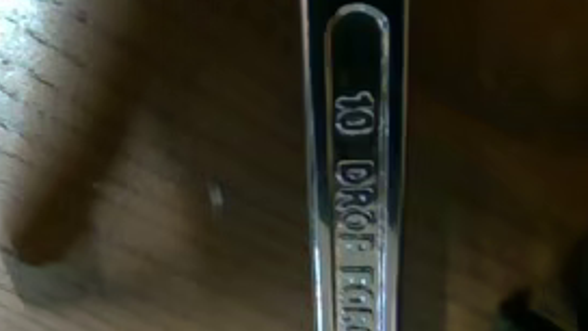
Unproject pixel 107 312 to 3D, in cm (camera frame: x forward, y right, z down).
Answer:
(10.3, -2.8, 2.2)

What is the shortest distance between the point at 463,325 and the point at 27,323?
0.064m

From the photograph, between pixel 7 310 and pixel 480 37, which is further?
pixel 7 310

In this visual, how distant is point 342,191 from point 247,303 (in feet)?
0.106

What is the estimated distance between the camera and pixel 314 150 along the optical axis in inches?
2.87

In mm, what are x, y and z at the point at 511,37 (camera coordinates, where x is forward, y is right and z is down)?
(72, 22, -13)

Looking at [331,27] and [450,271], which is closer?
[331,27]

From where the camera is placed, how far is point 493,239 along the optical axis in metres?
0.090

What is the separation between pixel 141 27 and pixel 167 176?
0.021 meters

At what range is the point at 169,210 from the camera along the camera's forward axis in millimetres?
90

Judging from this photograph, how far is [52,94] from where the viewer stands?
0.258 ft

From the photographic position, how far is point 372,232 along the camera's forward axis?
7.9 cm

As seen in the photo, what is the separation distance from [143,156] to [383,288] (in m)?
0.032

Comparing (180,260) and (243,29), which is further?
(180,260)

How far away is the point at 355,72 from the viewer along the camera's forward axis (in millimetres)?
67

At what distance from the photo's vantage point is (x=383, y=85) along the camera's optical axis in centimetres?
6.8

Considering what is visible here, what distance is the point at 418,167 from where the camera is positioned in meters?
0.083

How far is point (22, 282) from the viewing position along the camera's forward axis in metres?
0.100

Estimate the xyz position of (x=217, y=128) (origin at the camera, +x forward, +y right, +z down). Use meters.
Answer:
(0.081, -0.009, -0.004)
